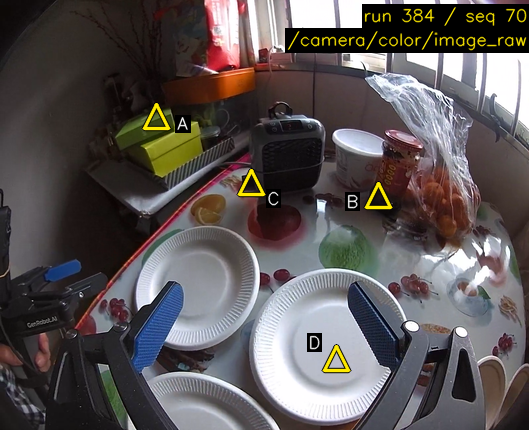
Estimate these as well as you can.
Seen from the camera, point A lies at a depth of 38.7 centimetres.
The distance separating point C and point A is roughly 29.2 centimetres.
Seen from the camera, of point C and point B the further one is point C.
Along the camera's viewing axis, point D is 16.8 centimetres out.
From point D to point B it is 26.2 centimetres.
